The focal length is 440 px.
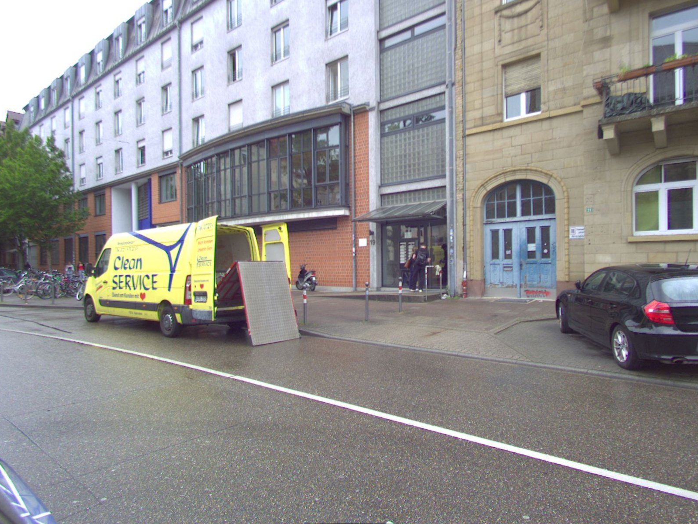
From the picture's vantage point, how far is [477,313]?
1129 cm

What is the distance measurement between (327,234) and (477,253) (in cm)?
677

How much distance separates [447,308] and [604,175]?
17.7ft

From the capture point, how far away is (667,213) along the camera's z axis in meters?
10.9

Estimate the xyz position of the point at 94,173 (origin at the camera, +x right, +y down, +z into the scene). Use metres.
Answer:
(-20.46, -6.92, 35.19)

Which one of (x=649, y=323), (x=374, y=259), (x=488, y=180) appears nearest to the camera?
(x=649, y=323)

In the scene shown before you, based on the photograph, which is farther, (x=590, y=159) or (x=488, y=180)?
(x=488, y=180)

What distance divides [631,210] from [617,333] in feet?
20.6

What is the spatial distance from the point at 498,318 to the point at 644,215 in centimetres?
501

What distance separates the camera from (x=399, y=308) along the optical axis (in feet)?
41.7

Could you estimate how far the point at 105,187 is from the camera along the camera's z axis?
110ft

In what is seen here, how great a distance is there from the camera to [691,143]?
1038 centimetres

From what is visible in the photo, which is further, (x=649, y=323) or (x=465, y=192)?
(x=465, y=192)

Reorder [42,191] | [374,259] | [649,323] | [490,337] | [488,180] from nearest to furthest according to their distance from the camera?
[649,323] → [490,337] → [488,180] → [374,259] → [42,191]

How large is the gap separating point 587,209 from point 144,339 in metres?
11.7

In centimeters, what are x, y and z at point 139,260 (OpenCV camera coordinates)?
(-500, -4, 1044)

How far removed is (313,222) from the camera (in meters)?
19.3

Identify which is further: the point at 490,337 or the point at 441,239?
the point at 441,239

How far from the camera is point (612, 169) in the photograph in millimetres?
11469

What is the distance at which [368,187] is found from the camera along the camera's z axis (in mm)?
17219

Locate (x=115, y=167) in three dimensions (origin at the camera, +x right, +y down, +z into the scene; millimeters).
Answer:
(-17570, -6955, 32884)

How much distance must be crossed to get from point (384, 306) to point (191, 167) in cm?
1662

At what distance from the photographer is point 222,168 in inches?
943
